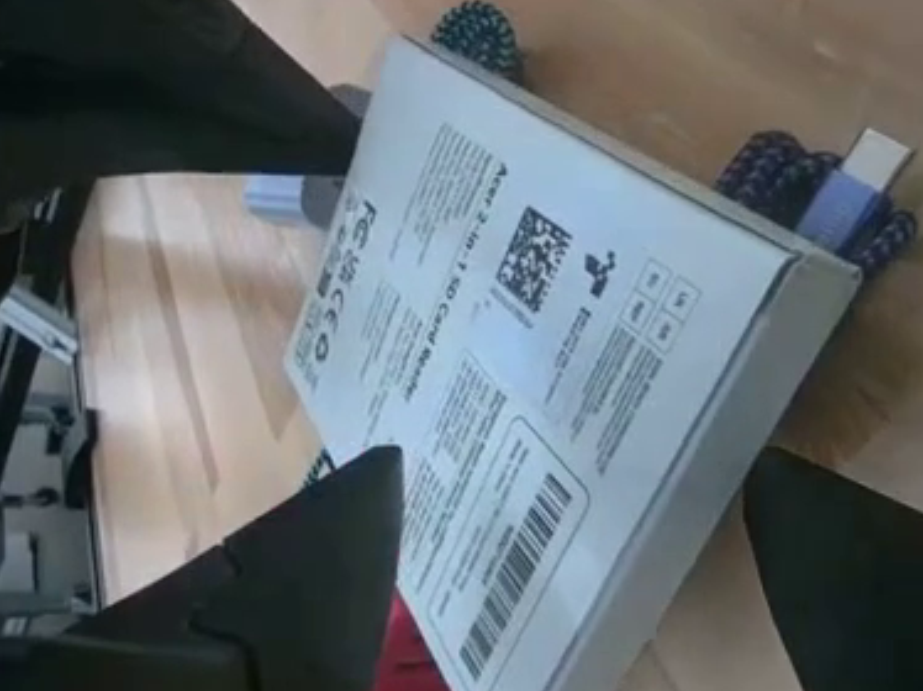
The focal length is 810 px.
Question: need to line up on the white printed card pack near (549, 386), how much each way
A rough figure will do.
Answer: 0 centimeters to the left and 1 centimeter up.

